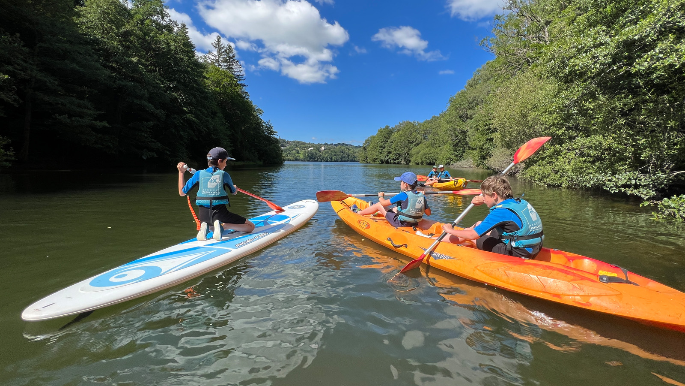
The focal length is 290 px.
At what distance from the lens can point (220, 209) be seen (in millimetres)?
5379

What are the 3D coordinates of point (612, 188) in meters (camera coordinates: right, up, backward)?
(6.67, 0.12, -7.07)

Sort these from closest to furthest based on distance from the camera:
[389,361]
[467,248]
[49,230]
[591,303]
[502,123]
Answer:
[389,361]
[591,303]
[467,248]
[49,230]
[502,123]

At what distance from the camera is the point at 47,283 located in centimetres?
400

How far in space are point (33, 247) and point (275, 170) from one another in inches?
1242

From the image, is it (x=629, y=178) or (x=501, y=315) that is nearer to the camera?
(x=501, y=315)

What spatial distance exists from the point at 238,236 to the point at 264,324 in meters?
2.82

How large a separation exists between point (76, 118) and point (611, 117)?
25.9 m

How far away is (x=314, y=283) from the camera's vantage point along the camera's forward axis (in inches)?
170

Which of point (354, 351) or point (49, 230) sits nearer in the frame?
point (354, 351)

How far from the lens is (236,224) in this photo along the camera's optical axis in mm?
5715

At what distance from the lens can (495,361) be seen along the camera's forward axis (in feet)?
8.93

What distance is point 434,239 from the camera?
203 inches

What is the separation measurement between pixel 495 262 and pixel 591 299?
1093mm

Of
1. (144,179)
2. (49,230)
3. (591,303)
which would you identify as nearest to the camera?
(591,303)

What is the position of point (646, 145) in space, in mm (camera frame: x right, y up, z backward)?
(8356, 1313, -7887)

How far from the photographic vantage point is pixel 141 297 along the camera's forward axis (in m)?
3.81

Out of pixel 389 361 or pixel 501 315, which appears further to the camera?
pixel 501 315

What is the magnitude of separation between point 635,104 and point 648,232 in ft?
12.1

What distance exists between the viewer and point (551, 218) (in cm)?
885

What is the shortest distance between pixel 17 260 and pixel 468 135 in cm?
5156

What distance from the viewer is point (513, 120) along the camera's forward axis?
19734 mm

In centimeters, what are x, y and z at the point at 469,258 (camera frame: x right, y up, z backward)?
(196, -101, -444)
